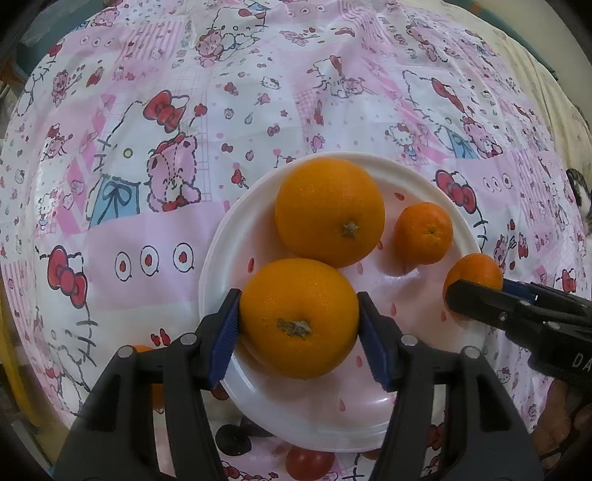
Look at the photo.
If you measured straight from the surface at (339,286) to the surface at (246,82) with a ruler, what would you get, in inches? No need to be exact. 7
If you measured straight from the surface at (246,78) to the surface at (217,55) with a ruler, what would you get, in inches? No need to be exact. 4
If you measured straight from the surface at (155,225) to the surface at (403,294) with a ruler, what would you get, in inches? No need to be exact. 7
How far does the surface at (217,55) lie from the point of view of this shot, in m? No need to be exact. 0.19
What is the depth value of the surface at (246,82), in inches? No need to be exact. 6
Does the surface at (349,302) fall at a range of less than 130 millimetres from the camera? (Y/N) Y.
